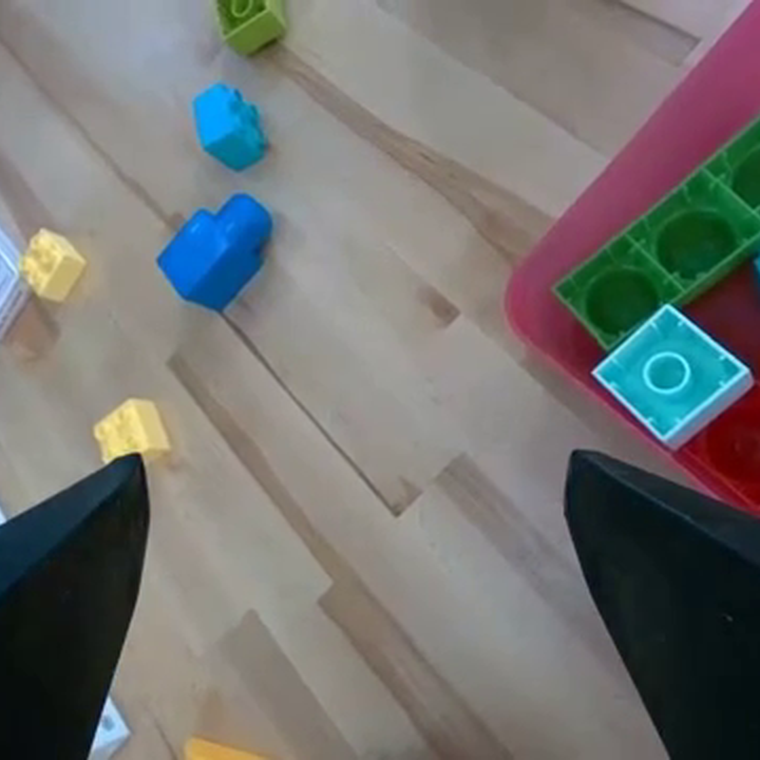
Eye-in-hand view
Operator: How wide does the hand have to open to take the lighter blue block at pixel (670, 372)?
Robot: about 3.5 cm
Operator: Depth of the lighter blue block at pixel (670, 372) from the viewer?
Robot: about 21.3 cm
